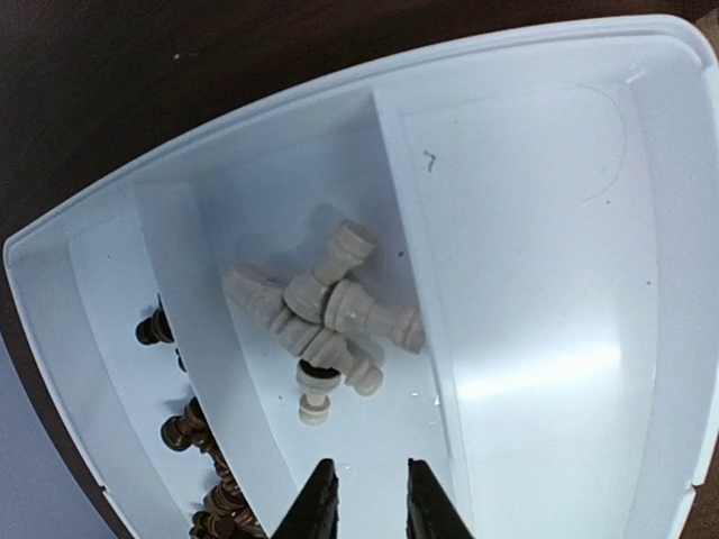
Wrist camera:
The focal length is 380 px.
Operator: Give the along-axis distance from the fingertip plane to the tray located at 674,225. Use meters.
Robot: Roughly 0.023 meters
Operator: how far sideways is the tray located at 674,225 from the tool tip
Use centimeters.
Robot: Right: 8.9 centimeters
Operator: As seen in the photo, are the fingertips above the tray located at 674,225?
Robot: No
